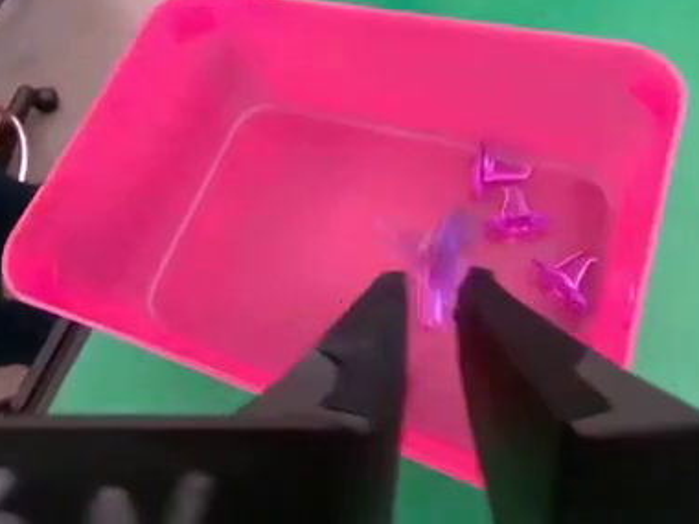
**Question:** Follow the gripper's pointing line: does it get within 0.027 meters of the purple trinket located at (438, 273)?
A: Yes
B: No
**Answer:** B

**Question:** What's the horizontal offset of the pink tray located at (335, 138) from the tool tip in this view?
A: right: 0.026 meters
B: left: 0.026 meters
**Answer:** B

**Question:** What's the approach-axis offset to the purple trinket located at (438, 273) from the fingertips?
A: 0.096 meters
B: 0.411 meters
C: 0.047 meters
D: 0.199 meters
**Answer:** A

**Question:** I need the approach-axis distance from the fingertips to the pink tray located at (335, 138).
A: 0.046 meters
B: 0.147 meters
C: 0.082 meters
D: 0.026 meters
**Answer:** B

